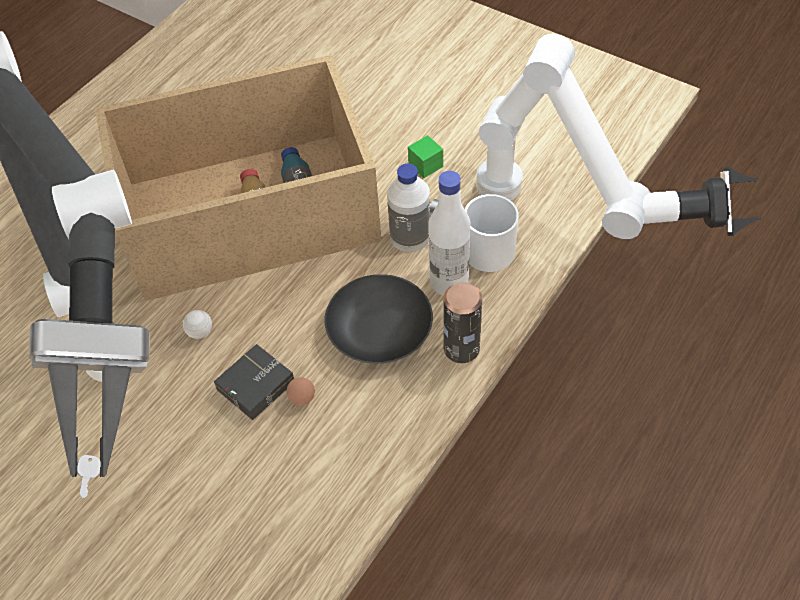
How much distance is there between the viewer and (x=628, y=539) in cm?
215.2

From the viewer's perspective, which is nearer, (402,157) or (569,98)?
(569,98)

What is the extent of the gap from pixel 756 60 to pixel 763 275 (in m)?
0.819

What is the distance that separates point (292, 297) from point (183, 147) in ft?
1.096

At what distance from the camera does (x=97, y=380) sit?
1.459m

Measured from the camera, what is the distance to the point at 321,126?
1.707 metres

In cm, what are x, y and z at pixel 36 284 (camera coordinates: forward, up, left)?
(157.2, 2.4, 57.1)

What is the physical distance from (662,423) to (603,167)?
41.95 inches

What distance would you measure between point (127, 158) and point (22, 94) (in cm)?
52.7

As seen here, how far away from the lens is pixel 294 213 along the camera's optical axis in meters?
1.487

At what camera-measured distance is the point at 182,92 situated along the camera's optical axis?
5.145 feet

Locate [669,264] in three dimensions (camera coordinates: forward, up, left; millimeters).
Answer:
(2578, 91, -694)

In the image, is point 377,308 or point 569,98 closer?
point 569,98

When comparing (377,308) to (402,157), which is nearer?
(377,308)

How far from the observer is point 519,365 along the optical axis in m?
2.417

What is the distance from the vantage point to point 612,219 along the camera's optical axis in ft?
4.667

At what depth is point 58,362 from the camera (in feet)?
3.287
